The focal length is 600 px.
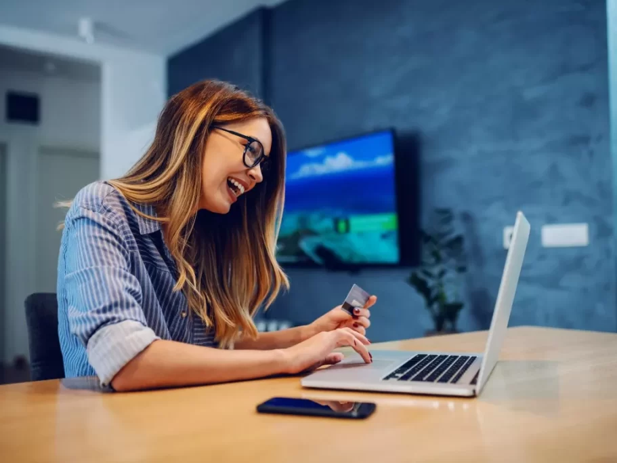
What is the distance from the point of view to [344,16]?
3807 millimetres

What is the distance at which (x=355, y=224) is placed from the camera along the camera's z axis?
3.50 meters

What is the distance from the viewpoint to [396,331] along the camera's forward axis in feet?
11.1

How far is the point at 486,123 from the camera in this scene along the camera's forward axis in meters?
2.93

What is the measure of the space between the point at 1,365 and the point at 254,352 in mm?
5425

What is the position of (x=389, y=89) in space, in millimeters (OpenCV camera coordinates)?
(466, -817, 3477)

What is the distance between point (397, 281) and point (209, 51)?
273 cm

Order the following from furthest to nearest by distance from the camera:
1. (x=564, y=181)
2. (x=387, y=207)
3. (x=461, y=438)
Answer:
(x=387, y=207)
(x=564, y=181)
(x=461, y=438)

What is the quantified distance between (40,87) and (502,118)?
481cm

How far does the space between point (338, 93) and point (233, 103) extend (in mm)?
2618

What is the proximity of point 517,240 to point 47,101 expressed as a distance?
19.7ft

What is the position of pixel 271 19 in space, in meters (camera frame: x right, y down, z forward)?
(-0.27, -1.56, 4.45)

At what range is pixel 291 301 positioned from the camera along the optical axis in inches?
164

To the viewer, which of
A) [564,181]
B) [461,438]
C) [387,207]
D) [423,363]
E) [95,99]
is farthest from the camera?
[95,99]

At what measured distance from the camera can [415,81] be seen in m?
3.32

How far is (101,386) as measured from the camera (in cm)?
96

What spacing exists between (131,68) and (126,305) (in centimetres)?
489

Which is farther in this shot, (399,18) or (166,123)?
(399,18)

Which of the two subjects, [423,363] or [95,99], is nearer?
[423,363]

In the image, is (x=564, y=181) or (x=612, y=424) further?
(x=564, y=181)

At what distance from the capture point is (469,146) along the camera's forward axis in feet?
9.88

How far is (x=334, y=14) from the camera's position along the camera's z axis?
12.7ft

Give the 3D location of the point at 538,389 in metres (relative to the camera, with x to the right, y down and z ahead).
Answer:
(0.34, 0.24, 0.91)
